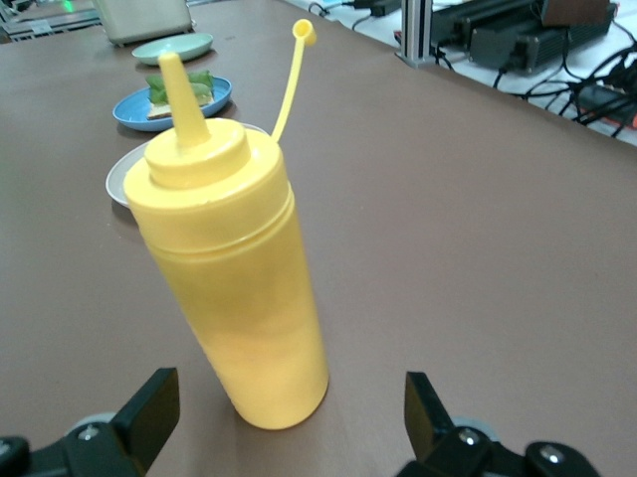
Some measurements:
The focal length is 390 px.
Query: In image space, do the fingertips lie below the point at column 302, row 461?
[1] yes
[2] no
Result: 2
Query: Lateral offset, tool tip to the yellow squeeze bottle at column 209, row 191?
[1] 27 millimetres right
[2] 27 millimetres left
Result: 2
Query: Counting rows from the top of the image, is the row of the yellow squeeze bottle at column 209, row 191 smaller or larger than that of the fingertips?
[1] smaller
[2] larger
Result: 1
